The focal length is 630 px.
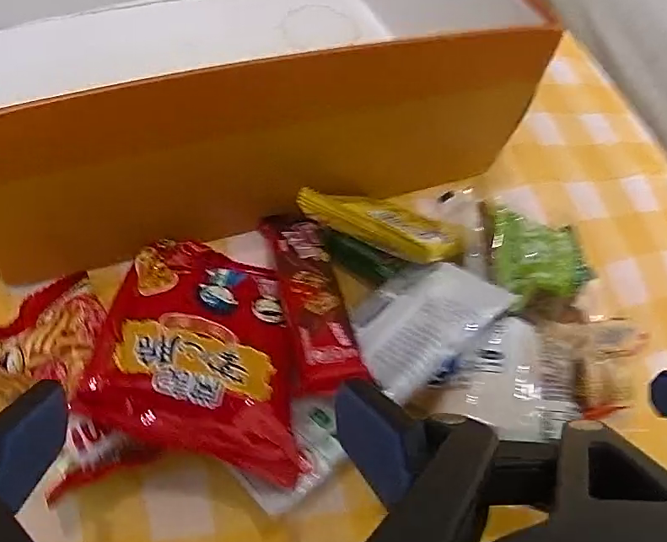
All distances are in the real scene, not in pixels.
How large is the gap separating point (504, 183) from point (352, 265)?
0.412 feet

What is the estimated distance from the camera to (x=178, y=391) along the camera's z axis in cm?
22.2

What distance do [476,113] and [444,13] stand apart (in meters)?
0.099

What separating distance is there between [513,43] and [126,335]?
8.68 inches

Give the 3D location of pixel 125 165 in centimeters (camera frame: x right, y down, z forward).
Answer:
(-8.2, -4.2, 23.7)

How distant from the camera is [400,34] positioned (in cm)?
42.6

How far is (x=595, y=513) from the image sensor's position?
0.240 feet

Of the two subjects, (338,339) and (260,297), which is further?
(260,297)

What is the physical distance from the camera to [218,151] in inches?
10.01

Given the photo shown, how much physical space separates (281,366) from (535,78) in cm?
20.2

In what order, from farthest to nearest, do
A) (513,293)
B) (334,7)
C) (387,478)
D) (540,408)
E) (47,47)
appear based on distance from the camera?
(334,7) → (47,47) → (513,293) → (540,408) → (387,478)

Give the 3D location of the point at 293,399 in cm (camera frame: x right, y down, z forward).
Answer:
(-1.5, 5.3, 25.6)

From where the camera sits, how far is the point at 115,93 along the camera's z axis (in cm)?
20.4

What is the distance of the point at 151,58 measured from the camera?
0.374 m

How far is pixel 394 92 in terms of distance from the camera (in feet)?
0.897

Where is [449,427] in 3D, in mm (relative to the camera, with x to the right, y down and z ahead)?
(21, 27, 106)

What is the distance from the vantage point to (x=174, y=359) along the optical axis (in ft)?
0.756

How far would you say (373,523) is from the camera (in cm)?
25.9

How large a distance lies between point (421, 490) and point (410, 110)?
0.233 meters

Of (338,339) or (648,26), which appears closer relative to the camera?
(338,339)

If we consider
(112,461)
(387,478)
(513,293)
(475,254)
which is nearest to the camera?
(387,478)

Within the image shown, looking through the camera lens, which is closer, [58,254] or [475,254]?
[58,254]

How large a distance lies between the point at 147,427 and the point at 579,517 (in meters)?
0.172
